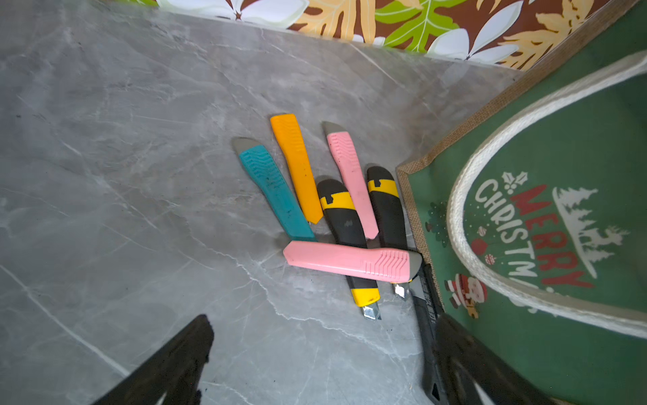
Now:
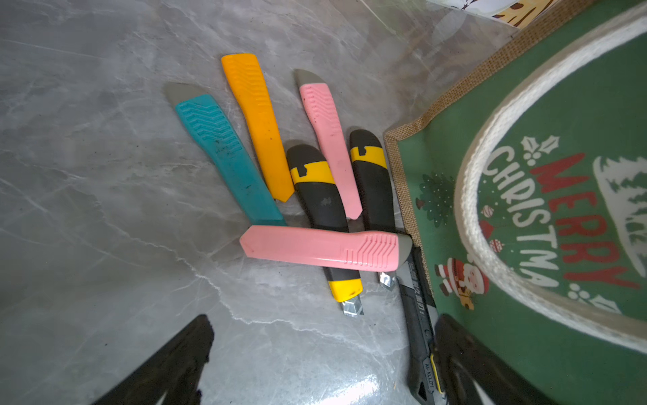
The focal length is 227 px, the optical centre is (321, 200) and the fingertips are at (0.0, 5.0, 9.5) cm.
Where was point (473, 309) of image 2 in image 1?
[478, 317]
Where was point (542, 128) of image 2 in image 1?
[515, 166]
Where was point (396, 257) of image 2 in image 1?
[408, 270]
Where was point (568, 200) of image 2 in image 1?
[538, 220]
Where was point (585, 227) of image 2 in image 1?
[552, 241]
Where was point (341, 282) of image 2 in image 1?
[361, 289]
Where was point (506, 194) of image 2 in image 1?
[495, 216]
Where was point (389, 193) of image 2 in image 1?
[401, 218]
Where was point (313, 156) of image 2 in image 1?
[338, 188]
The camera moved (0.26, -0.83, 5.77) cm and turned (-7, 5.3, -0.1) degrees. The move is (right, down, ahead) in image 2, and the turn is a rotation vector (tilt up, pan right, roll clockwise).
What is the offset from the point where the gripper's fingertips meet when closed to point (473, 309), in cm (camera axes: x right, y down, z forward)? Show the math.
Same point in image 1: (478, 317)
Lens distortion: small
Without the rotation = (478, 317) rotated by (7, -5.3, 0.1) degrees = (442, 279)
Parallax in x = 442 - 473 = -31 px
Pixels from centre = 442 - 321 = 121 px
Depth = (focal length * move right - pixels from centre * move ahead) / parallax = (227 * 0.26 - 121 * 5.77) / (-31) = (59.02 - 698.17) / (-31) = -639.15 / (-31) = 20.6 cm
Right of the camera ~ 13.8 cm
Down from the camera ~ 9.3 cm
From the fingertips = (right, down, depth) - fingertips = (13.8, 9.3, 20.6) - (0.0, 5.0, 9.5) = (13.8, 4.3, 11.1) cm
Would the fingertips close on that exact spot? no
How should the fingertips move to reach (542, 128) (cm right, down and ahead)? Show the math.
Same point in image 1: (515, 166)
Lens distortion: small
Without the rotation = (515, 166) rotated by (7, -5.3, 0.1) degrees = (485, 141)
Parallax in x = 485 - 542 = -57 px
Pixels from centre = 485 - 321 = 164 px
Depth = (focal length * move right - pixels from centre * move ahead) / parallax = (227 * 0.26 - 164 * 5.77) / (-57) = (59.02 - 946.28) / (-57) = -887.26 / (-57) = 15.6 cm
Right of the camera ~ 15.2 cm
Down from the camera ~ -4.6 cm
From the fingertips = (right, down, depth) - fingertips = (15.2, -4.6, 15.6) - (0.0, 5.0, 9.5) = (15.2, -9.6, 6.1) cm
Would the fingertips close on that exact spot? no
